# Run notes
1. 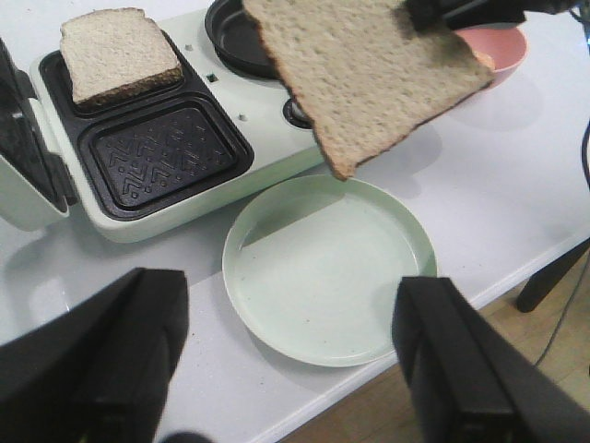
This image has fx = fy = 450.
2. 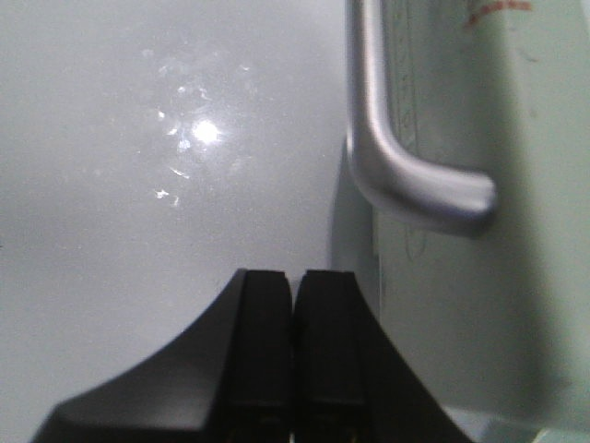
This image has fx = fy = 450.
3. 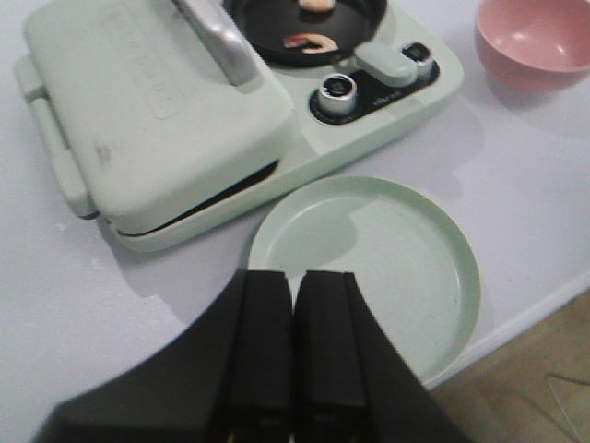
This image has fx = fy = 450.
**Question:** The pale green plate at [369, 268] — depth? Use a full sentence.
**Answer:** The pale green plate at [369, 268] appears at a camera distance of 37.8 cm.

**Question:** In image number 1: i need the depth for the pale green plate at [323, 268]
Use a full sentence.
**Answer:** Seen from the camera, the pale green plate at [323, 268] lies at a depth of 40.0 cm.

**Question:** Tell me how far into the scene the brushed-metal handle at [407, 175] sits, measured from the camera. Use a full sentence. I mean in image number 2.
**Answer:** The brushed-metal handle at [407, 175] lies at roughly 13.6 cm from the camera.

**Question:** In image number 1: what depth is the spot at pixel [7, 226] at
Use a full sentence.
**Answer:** From where the picture was taken, the spot at pixel [7, 226] is about 42.5 cm away.

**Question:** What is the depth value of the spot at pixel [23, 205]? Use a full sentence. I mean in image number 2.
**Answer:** The camera is separated from the spot at pixel [23, 205] by 32.5 cm.

